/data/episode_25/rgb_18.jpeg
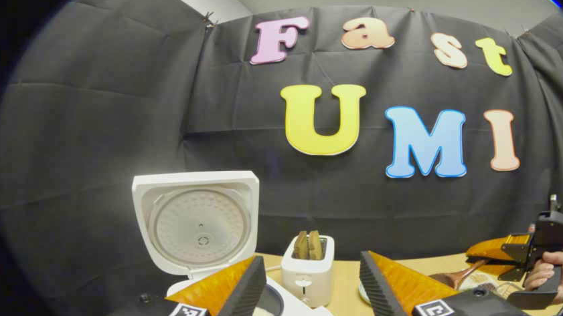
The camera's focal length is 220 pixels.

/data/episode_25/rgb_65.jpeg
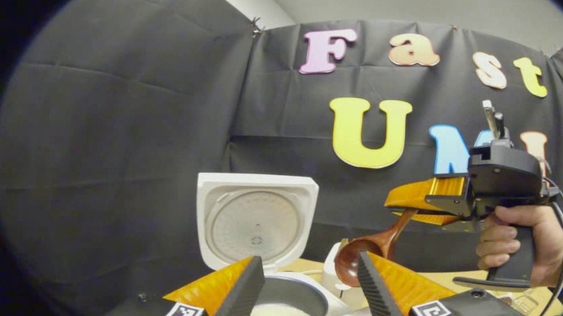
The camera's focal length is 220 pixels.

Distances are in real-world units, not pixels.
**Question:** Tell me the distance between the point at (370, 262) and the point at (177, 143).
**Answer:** A straight line from the point at (370, 262) to the point at (177, 143) would be 90.3 centimetres long.

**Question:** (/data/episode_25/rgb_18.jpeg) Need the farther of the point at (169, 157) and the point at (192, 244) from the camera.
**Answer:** Of the pair the point at (169, 157) and the point at (192, 244), the one farther out is the point at (169, 157).

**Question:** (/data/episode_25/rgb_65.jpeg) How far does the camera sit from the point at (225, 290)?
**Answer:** From the lens, the point at (225, 290) is about 9.4 centimetres away.

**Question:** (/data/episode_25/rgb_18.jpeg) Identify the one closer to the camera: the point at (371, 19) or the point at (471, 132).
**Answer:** Of the point at (471, 132) and the point at (371, 19), the one nearer the lens is the point at (471, 132).

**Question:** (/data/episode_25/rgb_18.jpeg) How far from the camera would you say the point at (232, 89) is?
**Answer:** The z-distance from the camera to the point at (232, 89) is 100.4 centimetres.

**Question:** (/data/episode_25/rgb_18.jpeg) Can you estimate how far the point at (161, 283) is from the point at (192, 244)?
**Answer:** The distance separating the point at (192, 244) and the point at (161, 283) is roughly 70.2 centimetres.

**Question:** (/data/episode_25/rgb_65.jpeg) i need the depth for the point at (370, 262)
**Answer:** In camera coordinates, the point at (370, 262) has a depth of 11.8 centimetres.

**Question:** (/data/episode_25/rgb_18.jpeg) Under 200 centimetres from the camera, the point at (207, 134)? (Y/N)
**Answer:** Y.

